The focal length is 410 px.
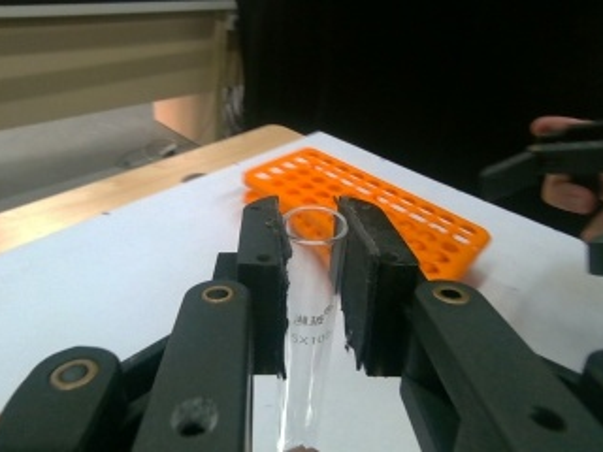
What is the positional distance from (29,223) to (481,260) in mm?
508

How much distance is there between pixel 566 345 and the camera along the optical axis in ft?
1.232

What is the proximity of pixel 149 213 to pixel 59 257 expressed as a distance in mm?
108

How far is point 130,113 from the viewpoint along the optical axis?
2.318 m

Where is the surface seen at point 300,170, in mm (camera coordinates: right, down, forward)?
(-2, -65, 483)

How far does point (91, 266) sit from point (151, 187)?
0.187 meters

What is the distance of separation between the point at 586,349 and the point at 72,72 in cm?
160.9

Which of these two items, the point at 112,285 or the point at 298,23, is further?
the point at 298,23

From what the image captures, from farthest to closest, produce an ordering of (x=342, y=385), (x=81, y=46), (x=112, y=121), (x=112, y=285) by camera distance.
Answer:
1. (x=112, y=121)
2. (x=81, y=46)
3. (x=112, y=285)
4. (x=342, y=385)

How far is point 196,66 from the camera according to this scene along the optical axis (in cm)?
174.5

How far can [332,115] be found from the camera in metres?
1.431

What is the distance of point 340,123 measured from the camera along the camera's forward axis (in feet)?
4.659

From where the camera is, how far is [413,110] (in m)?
1.208

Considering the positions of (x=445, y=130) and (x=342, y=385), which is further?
(x=445, y=130)

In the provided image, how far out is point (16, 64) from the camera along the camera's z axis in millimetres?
1248

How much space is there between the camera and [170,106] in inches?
84.32

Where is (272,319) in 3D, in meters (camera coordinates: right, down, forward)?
(-0.006, 0.020, 0.085)
